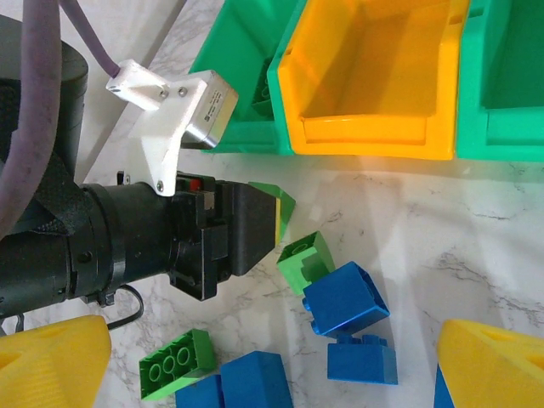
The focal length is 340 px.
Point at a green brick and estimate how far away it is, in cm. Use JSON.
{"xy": [287, 203], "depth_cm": 28.0}
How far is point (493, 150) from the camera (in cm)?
18.9
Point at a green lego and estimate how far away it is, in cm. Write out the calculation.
Location: (178, 365)
Edge pixels: (141, 386), (211, 345)
Apparent size = √((211 - 141)² + (386 - 345)²) = 81 px
Actual size ≈ 6.6 cm
Depth = focal length × actual size / apparent size = 340 × 6.6 / 81 = 27.7 cm
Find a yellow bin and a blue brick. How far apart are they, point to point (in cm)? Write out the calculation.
Yellow bin: at (369, 67), depth ≈ 30.3 cm
Blue brick: at (344, 302), depth ≈ 20.0 cm
Difference in the image plane ≈ 19.0 cm
Depth difference = 30.3 - 20.0 = 10.3 cm
Total distance = √(difference in the image plane² + depth difference²) = √(19.0² + 10.3²) = 21.6 cm
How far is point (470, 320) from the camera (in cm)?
18.8
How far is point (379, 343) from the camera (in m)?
0.19
